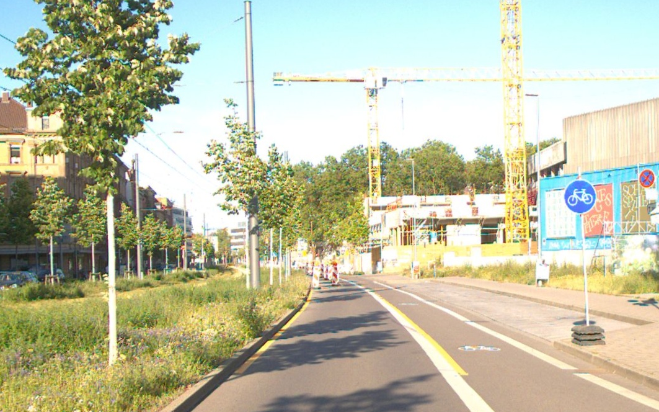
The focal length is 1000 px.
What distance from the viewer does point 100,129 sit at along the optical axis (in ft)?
44.3

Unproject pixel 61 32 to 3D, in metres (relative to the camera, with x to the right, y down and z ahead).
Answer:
(-3.72, -2.29, 14.35)

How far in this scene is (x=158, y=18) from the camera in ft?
46.5

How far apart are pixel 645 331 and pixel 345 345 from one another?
5788 mm

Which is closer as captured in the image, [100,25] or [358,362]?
[100,25]

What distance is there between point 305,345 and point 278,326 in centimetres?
484

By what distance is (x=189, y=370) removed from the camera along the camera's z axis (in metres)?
12.5

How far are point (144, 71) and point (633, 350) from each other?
27.8 feet

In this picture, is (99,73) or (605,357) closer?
(99,73)

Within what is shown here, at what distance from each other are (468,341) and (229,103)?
15142 millimetres

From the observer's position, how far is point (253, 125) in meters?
35.1

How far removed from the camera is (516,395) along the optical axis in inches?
446

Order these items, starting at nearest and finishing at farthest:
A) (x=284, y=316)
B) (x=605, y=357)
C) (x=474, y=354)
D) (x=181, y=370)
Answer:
(x=181, y=370), (x=605, y=357), (x=474, y=354), (x=284, y=316)

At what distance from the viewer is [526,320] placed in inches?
1005

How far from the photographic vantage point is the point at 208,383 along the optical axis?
39.0ft

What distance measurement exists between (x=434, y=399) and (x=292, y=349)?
264 inches

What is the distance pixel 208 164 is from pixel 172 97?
58.5 feet

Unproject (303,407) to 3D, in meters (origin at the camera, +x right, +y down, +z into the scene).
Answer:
(-0.27, 2.00, 10.40)

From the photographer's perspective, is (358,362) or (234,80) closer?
(358,362)

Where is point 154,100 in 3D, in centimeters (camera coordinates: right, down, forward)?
(-239, -136, 1392)

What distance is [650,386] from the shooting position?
12.3 meters

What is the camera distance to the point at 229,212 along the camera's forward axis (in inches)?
1245

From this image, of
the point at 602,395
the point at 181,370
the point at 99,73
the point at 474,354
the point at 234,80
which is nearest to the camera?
the point at 602,395
